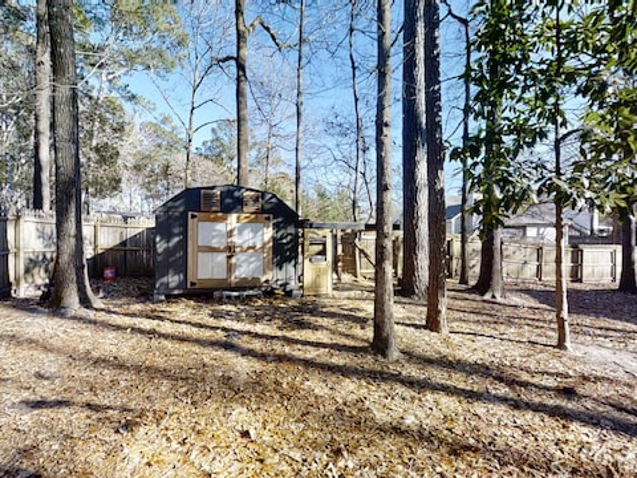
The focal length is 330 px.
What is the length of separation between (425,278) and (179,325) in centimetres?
477

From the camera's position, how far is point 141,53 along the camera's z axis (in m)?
12.4

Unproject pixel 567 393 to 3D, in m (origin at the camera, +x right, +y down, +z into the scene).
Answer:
(2.43, 1.53, 3.41)

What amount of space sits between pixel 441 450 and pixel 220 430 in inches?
65.1

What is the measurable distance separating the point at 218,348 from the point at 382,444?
2.42m

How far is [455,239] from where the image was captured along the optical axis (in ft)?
36.1

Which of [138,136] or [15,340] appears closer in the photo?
[15,340]

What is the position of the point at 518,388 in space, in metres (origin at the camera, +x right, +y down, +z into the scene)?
(2.01, 1.52, 3.48)

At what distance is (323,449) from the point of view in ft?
7.88

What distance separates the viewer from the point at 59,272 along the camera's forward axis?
17.3 feet

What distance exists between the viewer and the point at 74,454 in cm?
214

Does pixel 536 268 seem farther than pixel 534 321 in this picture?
Yes

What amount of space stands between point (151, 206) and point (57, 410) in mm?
25337

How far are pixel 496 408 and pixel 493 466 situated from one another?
847mm

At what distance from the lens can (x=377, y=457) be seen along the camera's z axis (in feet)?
7.74

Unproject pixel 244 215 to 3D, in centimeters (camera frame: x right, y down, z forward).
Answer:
(-168, -52, 728)

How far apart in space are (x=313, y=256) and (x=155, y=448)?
5503 mm

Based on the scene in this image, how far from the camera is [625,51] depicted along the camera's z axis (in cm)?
387

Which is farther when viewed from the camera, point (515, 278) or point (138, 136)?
point (138, 136)

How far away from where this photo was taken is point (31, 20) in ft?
34.0

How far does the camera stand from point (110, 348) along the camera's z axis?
3998 millimetres

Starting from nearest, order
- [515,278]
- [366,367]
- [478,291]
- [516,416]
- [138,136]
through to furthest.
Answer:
[516,416] → [366,367] → [478,291] → [515,278] → [138,136]

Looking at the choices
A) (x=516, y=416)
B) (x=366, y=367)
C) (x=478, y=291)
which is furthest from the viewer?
(x=478, y=291)
